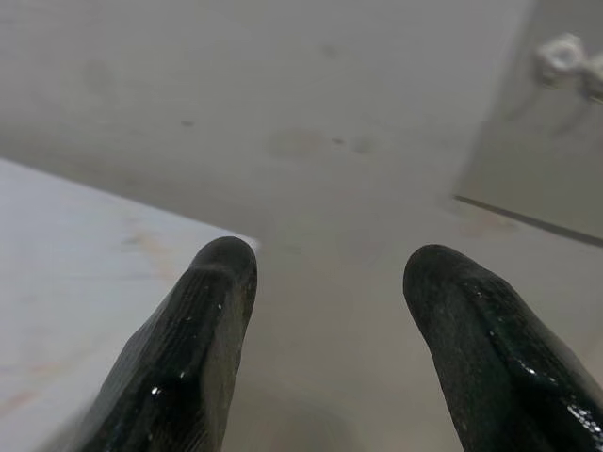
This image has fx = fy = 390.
In camera coordinates, the spot at pixel 98,274 has a depth of 0.371 metres.
From the camera's viewpoint, the farther of the spot at pixel 57,341 and the spot at pixel 454,293 is the spot at pixel 57,341.
Looking through the camera, the spot at pixel 516,87 is about 0.504 metres away.
Relative to the camera, the spot at pixel 467,117 sits at a depth of 0.528 metres.
In camera coordinates, the spot at pixel 488,136 has a depth of 0.528 metres.
Along the camera's viewing axis, the spot at pixel 5,375 is 0.245 metres out.
